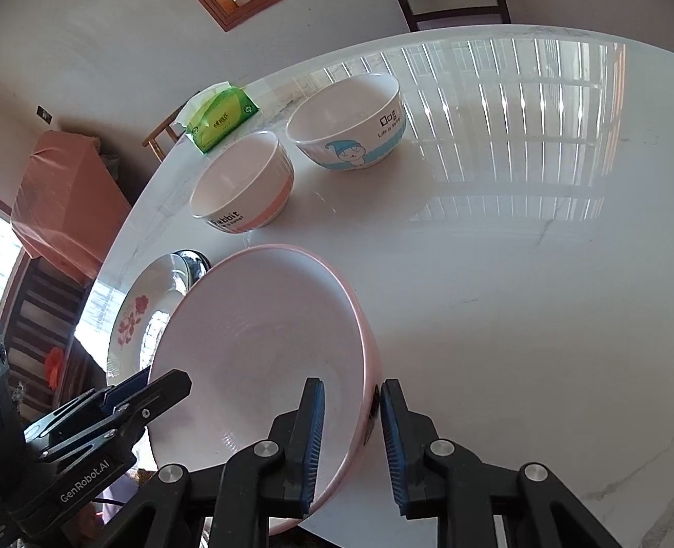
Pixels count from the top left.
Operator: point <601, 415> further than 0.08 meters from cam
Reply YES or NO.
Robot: YES
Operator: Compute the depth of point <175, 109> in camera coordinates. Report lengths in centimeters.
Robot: 144.2 centimeters
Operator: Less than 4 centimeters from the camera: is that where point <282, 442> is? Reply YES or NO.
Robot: NO
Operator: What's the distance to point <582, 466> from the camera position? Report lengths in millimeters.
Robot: 107 millimeters
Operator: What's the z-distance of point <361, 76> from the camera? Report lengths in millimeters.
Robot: 282 millimeters
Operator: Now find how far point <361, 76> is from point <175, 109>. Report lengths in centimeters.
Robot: 166.2 centimeters
